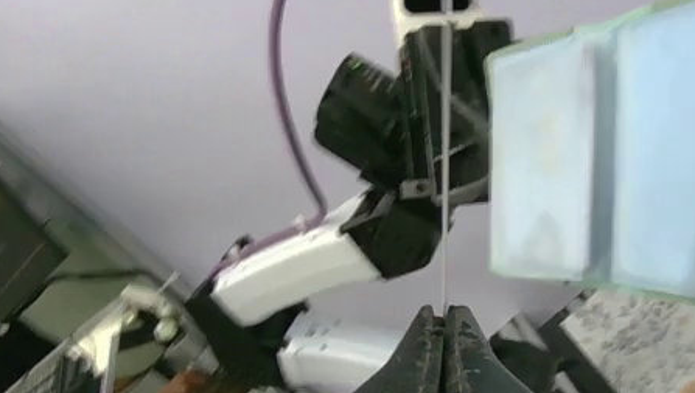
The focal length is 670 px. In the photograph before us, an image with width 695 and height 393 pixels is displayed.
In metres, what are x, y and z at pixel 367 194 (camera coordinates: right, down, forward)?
(0.017, -0.001, 0.532)

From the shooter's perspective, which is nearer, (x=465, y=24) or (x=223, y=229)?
(x=465, y=24)

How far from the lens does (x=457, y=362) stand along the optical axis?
10.7 cm

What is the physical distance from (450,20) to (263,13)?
1.536ft

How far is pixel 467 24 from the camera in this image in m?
0.39

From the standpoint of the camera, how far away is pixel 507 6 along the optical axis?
2.705 ft

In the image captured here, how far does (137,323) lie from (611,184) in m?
0.69

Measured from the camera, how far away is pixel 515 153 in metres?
0.28

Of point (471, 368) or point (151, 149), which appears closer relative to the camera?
point (471, 368)

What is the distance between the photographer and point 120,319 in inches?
30.96

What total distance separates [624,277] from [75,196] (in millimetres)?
761

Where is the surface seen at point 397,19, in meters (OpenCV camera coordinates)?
(0.030, -0.102, 0.396)

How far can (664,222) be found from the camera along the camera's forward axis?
8.29 inches

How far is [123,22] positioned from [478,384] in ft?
2.62

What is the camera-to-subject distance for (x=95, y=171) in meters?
0.86

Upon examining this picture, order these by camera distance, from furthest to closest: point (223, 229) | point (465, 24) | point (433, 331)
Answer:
point (223, 229) → point (465, 24) → point (433, 331)

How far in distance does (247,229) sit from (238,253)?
0.24 meters

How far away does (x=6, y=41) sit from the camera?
81.7 cm

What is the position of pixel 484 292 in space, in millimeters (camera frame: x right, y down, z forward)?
(193, 135, 923)

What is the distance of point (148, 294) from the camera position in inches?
32.89

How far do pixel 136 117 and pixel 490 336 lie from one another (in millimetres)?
547

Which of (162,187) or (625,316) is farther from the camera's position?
(162,187)

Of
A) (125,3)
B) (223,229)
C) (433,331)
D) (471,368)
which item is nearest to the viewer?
(471,368)
